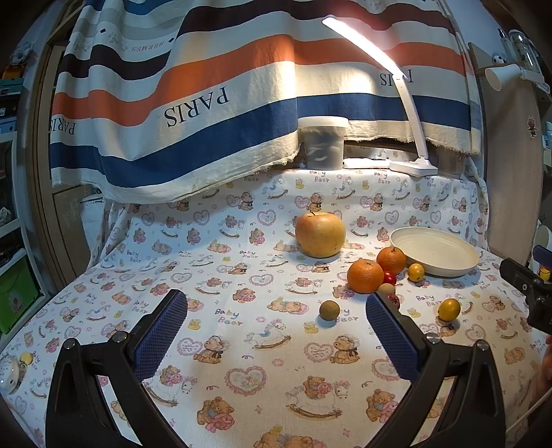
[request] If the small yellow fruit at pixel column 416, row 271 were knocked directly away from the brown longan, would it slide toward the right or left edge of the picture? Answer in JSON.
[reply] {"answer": "right"}
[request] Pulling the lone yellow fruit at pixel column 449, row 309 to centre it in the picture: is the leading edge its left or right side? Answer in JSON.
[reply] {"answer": "left"}
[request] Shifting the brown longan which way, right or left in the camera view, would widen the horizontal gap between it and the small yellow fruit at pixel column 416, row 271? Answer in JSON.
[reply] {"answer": "left"}
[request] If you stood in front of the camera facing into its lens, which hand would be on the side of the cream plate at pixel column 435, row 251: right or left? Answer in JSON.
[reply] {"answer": "left"}
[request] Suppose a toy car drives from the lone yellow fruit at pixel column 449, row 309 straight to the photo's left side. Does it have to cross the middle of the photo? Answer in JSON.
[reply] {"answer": "yes"}
